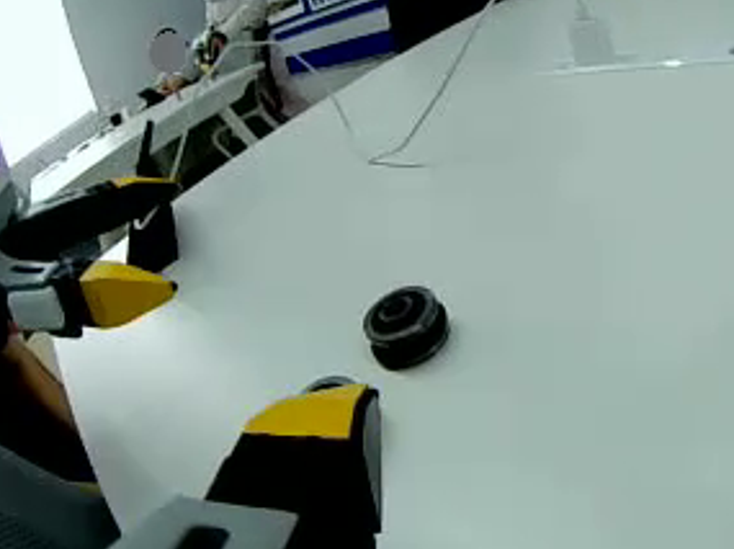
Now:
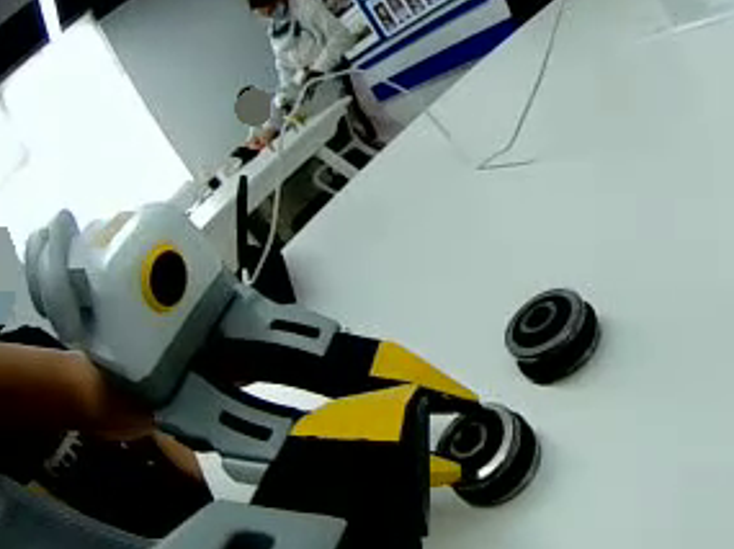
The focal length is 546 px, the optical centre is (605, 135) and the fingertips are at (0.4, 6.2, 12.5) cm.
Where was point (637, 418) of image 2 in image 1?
[485, 411]
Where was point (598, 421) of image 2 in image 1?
[446, 410]
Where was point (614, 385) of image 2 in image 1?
[462, 379]
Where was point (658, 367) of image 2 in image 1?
[506, 368]
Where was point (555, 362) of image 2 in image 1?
[404, 351]
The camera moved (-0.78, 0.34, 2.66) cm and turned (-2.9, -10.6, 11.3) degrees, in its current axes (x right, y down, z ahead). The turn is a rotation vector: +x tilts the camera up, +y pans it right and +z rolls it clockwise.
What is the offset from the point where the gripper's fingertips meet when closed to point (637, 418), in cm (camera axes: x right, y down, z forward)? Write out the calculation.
In image 1: (485, 411)
Lens distortion: too large to triangulate
Estimated depth ≈ 18.6 cm
Right of the camera ≈ 1.2 cm
Down from the camera ≈ 10.7 cm
Offset = (right, down, depth) − fingertips = (1.2, 10.7, 18.6) − (0.4, 6.2, 12.5) = (0.8, 4.5, 6.1) cm
Between the fingers? no
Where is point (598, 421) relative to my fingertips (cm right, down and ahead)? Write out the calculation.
In image 1: (446, 410)
Lens distortion: too large to triangulate
Estimated depth ≈ 19.3 cm
Right of the camera ≈ -0.3 cm
Down from the camera ≈ 11.2 cm
Offset = (right, down, depth) − fingertips = (-0.3, 11.2, 19.3) − (0.4, 6.2, 12.5) = (-0.7, 5.0, 6.8) cm
Between the fingers? no
